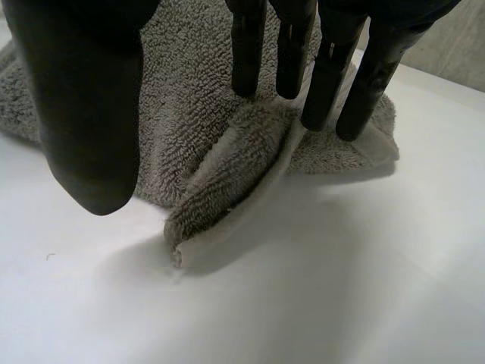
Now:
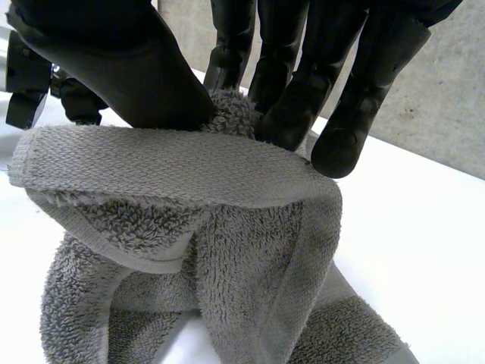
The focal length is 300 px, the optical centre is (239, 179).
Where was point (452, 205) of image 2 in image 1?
out of view
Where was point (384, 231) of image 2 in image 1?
out of view
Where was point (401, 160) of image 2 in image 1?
out of view
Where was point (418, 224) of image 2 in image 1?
out of view
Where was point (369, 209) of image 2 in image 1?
out of view
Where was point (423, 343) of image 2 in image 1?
out of view
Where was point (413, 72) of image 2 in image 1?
out of view
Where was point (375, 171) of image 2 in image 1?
out of view
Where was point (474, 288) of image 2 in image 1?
out of view
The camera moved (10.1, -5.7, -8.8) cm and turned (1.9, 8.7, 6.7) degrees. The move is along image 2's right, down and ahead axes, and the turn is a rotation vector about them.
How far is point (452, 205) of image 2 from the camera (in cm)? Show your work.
In image 1: out of view, so can't triangulate
Depth ≈ 47.4 cm
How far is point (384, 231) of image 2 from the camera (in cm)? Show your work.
In image 1: out of view, so can't triangulate
Depth ≈ 41.0 cm
